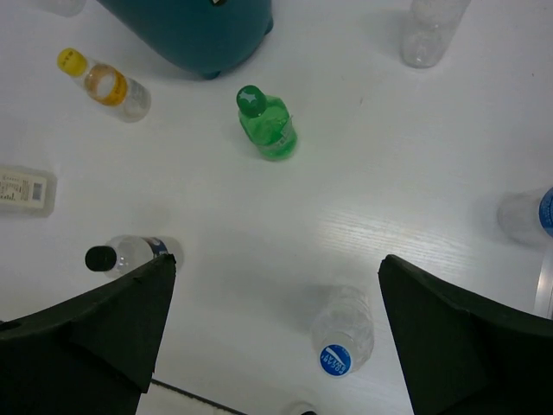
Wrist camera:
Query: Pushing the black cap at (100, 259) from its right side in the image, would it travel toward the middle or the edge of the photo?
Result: The edge.
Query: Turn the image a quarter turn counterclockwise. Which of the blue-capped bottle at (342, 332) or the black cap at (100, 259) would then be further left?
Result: The black cap.
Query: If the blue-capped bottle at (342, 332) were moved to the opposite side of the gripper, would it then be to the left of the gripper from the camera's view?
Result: Yes.
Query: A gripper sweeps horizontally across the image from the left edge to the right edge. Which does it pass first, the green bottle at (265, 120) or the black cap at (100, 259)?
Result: The black cap.
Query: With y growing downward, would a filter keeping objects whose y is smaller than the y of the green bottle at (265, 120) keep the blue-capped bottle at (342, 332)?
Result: No.
